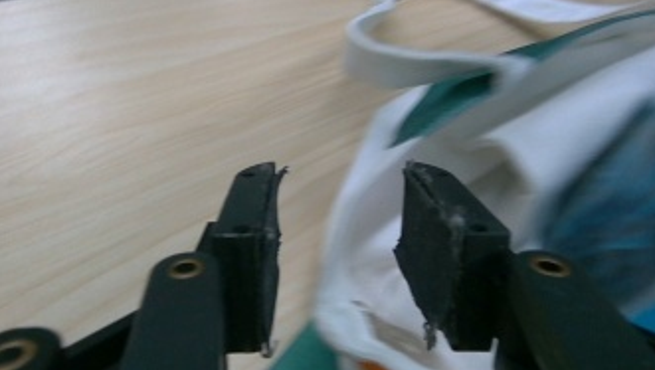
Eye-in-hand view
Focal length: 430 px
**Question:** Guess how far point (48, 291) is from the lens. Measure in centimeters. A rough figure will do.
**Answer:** Somewhere near 17 centimeters.

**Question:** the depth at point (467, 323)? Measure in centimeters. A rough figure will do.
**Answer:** Its depth is about 8 centimeters.

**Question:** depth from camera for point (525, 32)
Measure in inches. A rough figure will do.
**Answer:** 14 inches, roughly.

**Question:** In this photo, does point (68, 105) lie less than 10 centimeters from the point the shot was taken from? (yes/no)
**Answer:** no

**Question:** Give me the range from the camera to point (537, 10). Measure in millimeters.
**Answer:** 388 millimeters, roughly.

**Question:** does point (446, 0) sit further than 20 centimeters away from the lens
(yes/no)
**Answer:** yes

